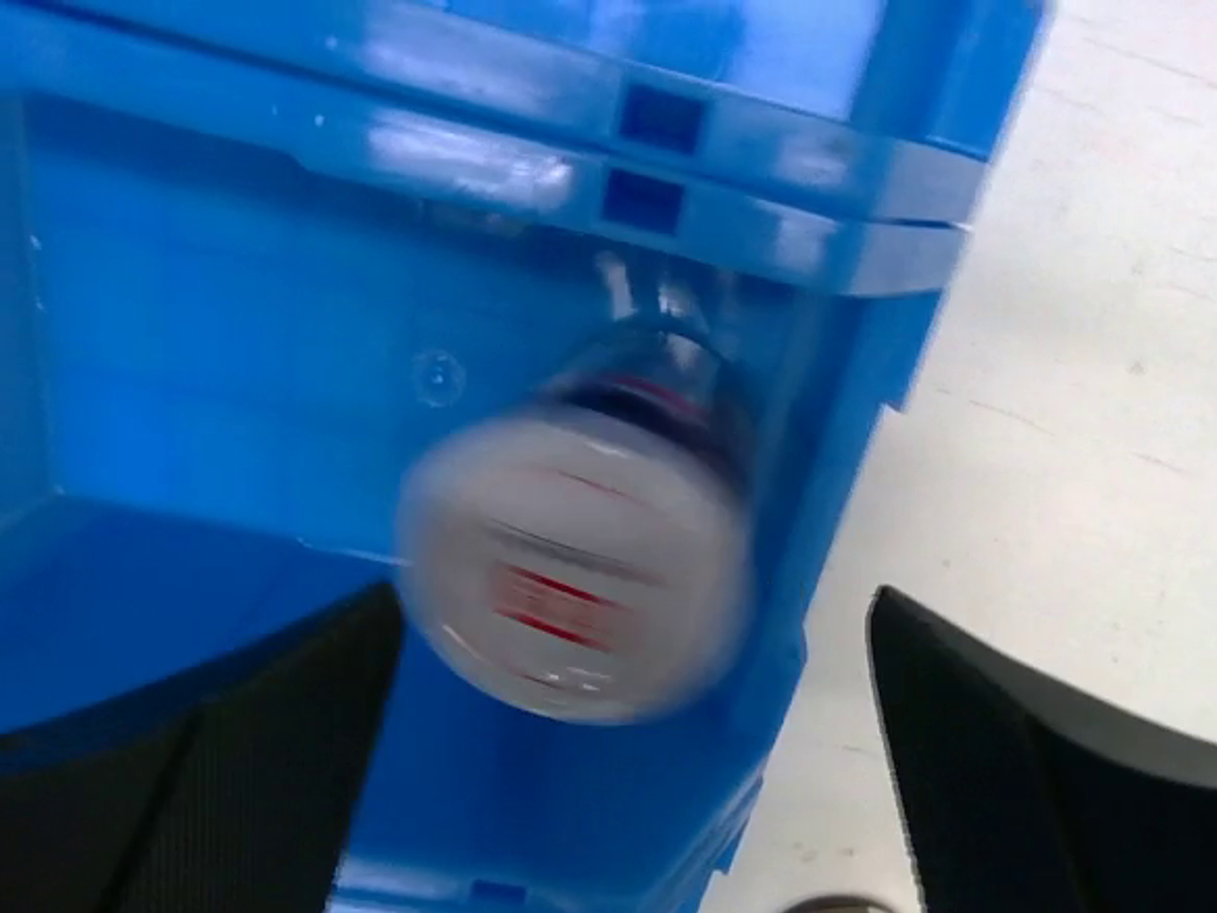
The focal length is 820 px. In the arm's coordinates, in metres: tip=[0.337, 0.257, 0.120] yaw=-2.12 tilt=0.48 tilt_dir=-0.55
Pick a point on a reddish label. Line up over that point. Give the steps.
Reddish label: pixel (538, 603)
Where the gripper would land: (632, 603)
Gap right in the picture ≈ -0.017 m
Gap up in the picture ≈ 0.000 m
Picture right, in the arm's axes = (cos(yaw), sin(yaw)) = (cos(-2.12), sin(-2.12)) = (-0.522, -0.853)
Picture up, in the arm's axes = (-sin(yaw), cos(yaw)) = (0.853, -0.522)
Move = gap right × picture right + gap up × picture up = -0.017 × (-0.522, -0.853) + 0.000 × (0.853, -0.522) = (0.009, 0.015) m
New position = tip + move = (0.337, 0.257) + (0.009, 0.015) = (0.346, 0.272) m
Length of the move = √(0.009² + 0.015²) = 0.017 m
Lined up before moving (within 0.02 m)? 0.017 < 0.02, so yes
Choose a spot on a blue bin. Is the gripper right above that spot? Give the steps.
Blue bin: pixel (280, 272)
Where the gripper would land: (632, 603)
Gap right in the picture ≈ -0.100 m
Gap up in the picture ≈ 0.047 m
Picture right, in the arm's axes = (cos(yaw), sin(yaw)) = (cos(-2.12), sin(-2.12)) = (-0.522, -0.853)
Picture up, in the arm's axes = (-sin(yaw), cos(yaw)) = (0.853, -0.522)
Move = gap right × picture right + gap up × picture up = -0.100 × (-0.522, -0.853) + 0.047 × (0.853, -0.522) = (0.092, 0.061) m
New position = tip + move = (0.337, 0.257) + (0.092, 0.061) = (0.429, 0.318) m
Length of the move = √(0.092² + 0.061²) = 0.110 m
Lined up (within 0.02 m)? 0.110 ≥ 0.02, so no
